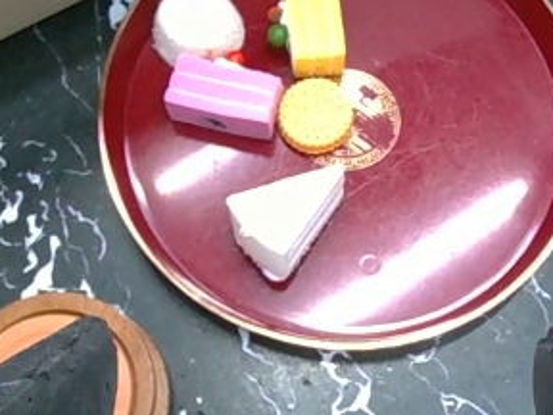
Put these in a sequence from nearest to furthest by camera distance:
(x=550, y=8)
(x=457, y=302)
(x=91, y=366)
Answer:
(x=91, y=366) < (x=457, y=302) < (x=550, y=8)

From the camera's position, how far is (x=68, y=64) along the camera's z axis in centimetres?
55.4

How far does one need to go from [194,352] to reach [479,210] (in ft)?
0.635

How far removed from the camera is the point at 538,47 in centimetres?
54.1

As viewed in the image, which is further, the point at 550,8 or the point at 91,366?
the point at 550,8

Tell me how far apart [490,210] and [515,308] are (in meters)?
0.063

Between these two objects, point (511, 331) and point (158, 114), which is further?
point (158, 114)

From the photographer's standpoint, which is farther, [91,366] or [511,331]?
[511,331]

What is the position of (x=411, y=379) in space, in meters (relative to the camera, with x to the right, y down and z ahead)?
(0.080, 0.101, 0.481)

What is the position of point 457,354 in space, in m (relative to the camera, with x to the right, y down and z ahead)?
(0.108, 0.087, 0.485)

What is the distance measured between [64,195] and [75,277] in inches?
2.11

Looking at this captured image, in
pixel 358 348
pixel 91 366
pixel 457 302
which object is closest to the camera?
pixel 91 366

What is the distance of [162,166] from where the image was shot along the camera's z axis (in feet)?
1.722

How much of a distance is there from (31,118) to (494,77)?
299mm

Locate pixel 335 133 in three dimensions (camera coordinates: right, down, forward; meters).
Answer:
(0.037, -0.045, 0.516)

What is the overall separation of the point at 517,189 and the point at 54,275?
0.948ft

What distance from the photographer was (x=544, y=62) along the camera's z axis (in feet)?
1.767

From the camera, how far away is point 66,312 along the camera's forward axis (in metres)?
0.465

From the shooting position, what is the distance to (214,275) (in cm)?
50.2

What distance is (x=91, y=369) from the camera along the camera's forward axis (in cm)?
13.6

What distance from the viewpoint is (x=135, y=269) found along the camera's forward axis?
508 millimetres

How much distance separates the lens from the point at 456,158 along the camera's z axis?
52.2 centimetres

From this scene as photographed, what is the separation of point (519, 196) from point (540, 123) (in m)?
0.053
